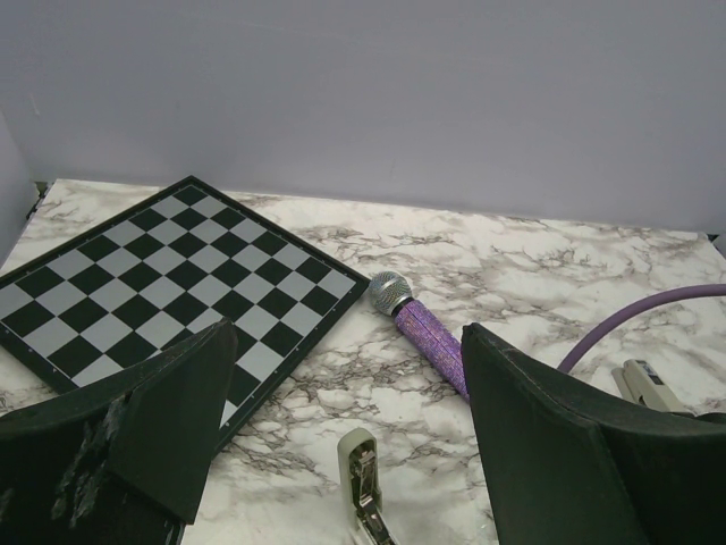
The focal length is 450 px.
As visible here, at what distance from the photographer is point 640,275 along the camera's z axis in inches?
28.13

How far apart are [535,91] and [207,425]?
638 mm

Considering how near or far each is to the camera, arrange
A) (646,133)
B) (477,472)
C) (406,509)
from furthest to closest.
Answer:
(646,133), (477,472), (406,509)

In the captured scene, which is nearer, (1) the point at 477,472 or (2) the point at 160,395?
(2) the point at 160,395

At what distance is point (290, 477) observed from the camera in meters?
0.413

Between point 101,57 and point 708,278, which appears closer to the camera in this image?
point 101,57

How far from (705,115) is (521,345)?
0.465 m

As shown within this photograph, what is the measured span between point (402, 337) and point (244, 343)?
18.8 centimetres

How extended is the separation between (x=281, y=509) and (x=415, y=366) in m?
0.211

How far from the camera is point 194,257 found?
1.787 ft

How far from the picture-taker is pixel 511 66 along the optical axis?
22.98 inches

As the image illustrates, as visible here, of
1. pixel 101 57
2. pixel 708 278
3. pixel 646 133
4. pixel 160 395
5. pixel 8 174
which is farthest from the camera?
pixel 708 278

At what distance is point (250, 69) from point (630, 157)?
593 mm

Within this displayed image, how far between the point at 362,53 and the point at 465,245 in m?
0.310

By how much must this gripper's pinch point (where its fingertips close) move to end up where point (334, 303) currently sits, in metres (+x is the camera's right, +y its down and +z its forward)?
(-0.032, 0.012, 0.387)

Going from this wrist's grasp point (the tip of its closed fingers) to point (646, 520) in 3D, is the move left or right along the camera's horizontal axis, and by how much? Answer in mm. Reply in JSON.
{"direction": "right", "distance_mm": 43}

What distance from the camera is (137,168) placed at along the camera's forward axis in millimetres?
638

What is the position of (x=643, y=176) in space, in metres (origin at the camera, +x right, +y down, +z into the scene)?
(0.465, -0.170, 0.737)

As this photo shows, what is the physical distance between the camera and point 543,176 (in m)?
0.719

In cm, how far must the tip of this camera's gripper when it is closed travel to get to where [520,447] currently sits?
6.9

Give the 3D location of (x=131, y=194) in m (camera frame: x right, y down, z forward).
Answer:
(-0.337, -0.119, 0.631)

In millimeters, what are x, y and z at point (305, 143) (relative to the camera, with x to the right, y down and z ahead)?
(-87, -193, 638)

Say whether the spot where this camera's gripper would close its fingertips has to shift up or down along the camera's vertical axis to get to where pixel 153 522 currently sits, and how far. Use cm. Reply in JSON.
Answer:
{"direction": "down", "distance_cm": 3.3}

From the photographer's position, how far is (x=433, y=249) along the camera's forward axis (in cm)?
66.8

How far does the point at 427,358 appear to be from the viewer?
1.699ft

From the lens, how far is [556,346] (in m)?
0.580

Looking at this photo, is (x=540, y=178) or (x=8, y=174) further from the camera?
(x=540, y=178)
